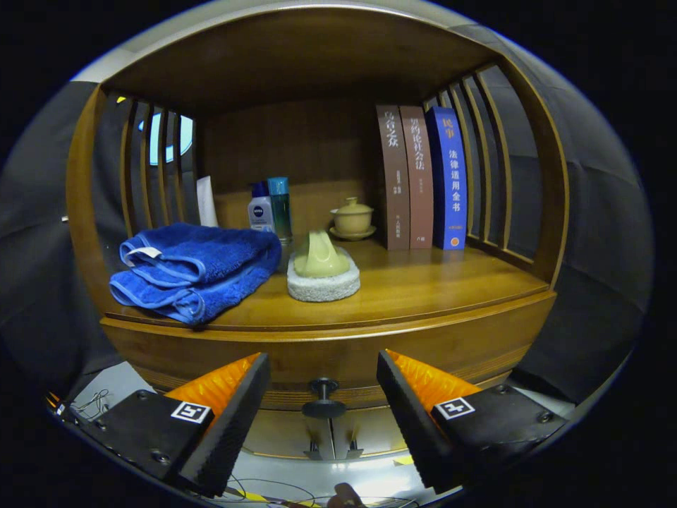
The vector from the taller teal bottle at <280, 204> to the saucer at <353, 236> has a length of 149 millimeters.
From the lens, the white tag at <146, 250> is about 196 millimeters away.
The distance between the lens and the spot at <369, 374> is 169 millimeters.
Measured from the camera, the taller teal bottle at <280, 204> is 404 millimeters away.
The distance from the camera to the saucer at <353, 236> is 413 millimeters.
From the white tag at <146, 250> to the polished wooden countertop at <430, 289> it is 316 millimeters.
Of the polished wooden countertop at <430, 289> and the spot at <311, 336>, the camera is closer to the spot at <311, 336>.
